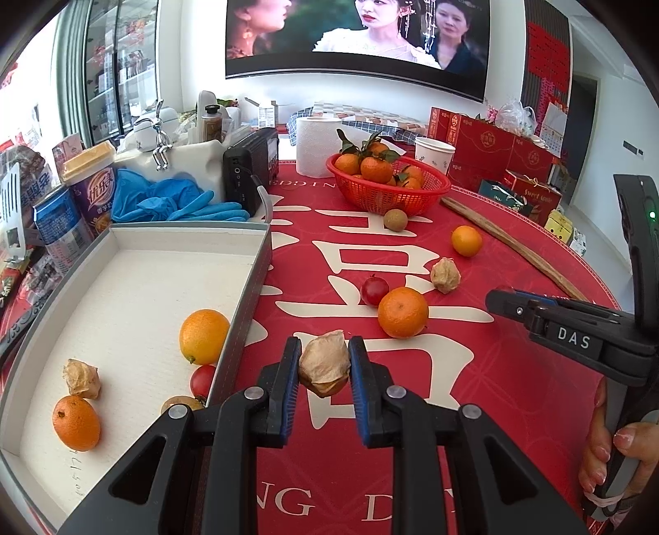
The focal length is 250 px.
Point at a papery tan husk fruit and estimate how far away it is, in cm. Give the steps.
Location: (325, 362)
Edges: (316, 337), (332, 395)
Span in the image = sqrt((332 - 316)^2 + (395 - 337)^2) = 60 px
Real span ≈ 2.6 cm
Distance from the camera = focal length * real span / span in the image = 250 * 2.6 / 60 = 10.8 cm
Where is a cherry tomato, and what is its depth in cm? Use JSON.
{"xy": [202, 380], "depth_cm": 12.2}
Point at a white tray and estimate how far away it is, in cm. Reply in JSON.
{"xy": [136, 288], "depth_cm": 19.4}
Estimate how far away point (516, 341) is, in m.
0.17
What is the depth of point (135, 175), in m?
0.23
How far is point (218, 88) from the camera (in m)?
1.36
